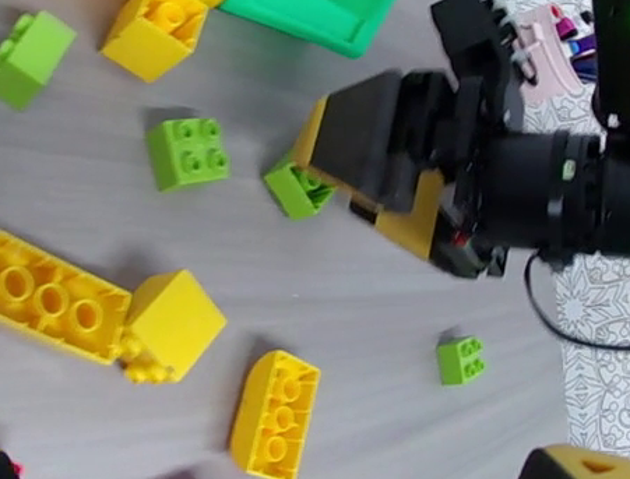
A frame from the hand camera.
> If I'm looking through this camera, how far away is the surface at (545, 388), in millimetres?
That's 621 millimetres.
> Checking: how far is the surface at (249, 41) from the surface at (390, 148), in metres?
That's roughly 0.158 metres.
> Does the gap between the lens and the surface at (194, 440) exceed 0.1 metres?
Yes
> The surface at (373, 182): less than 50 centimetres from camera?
Yes
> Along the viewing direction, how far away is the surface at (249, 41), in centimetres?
Its depth is about 36.7 centimetres.
